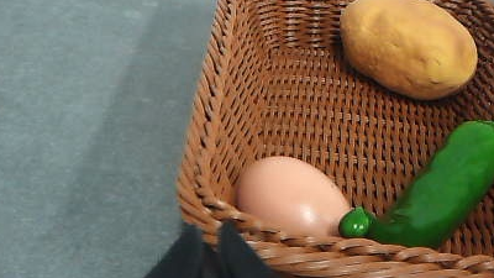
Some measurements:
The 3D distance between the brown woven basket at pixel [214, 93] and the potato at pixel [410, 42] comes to 14.9 cm.
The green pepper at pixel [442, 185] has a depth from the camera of 26.8 cm.
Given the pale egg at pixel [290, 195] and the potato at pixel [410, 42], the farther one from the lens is the potato.
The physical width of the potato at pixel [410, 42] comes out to 6.4 cm.
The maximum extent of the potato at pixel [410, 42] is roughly 9.0 cm.
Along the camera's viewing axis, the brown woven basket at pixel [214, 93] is 27.1 cm out.
